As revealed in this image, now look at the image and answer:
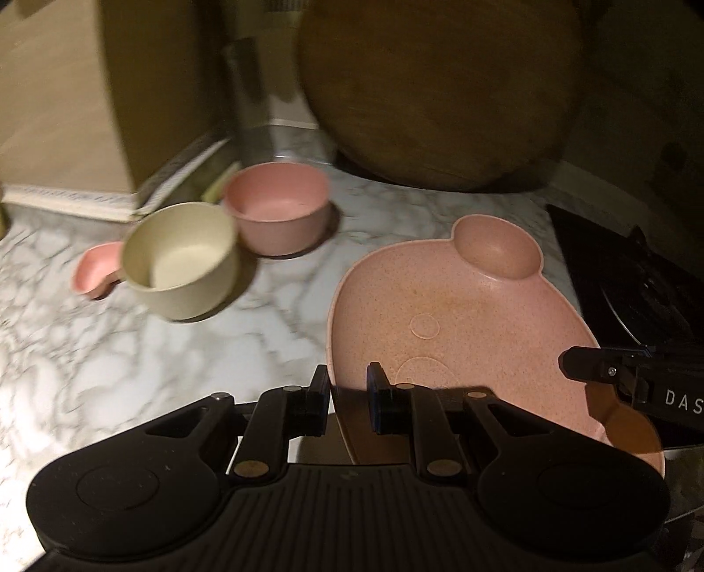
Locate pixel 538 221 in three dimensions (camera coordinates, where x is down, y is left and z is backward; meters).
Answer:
(-0.112, -0.297, -0.446)

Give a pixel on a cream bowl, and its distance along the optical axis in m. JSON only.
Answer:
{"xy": [185, 260], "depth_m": 0.318}

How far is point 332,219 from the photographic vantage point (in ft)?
1.27

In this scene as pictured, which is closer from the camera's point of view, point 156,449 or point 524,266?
point 156,449

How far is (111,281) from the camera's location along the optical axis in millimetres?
283

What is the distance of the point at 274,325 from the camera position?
0.29 m

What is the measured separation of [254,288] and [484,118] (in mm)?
346

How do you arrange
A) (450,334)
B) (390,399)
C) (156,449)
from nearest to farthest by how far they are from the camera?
(156,449)
(390,399)
(450,334)

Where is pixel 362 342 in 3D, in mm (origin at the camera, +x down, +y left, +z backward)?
(25, -7, -167)

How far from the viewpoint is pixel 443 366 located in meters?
0.18

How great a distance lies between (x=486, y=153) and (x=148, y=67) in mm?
424

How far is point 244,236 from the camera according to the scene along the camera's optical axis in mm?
307

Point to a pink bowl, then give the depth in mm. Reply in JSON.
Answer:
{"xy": [276, 206], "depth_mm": 379}

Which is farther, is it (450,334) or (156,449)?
(450,334)

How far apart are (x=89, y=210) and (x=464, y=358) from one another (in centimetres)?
39.8

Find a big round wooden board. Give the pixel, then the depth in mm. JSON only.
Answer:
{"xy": [440, 88], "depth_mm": 326}

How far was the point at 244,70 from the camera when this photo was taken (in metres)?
0.34

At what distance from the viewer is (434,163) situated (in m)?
0.41

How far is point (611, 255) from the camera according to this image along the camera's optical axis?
407mm

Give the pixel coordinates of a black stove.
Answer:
[637, 286]

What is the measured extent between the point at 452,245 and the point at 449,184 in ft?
0.93

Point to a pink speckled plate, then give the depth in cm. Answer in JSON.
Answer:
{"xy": [448, 317], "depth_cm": 19.1}

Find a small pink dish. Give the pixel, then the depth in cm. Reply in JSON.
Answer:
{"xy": [94, 268], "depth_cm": 29.5}
